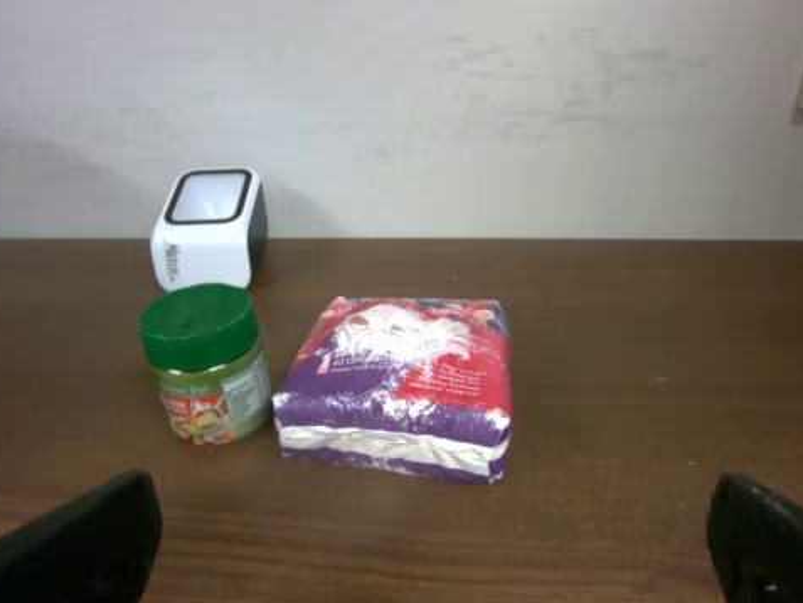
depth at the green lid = 31.2 centimeters.
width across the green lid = 6.2 centimeters.
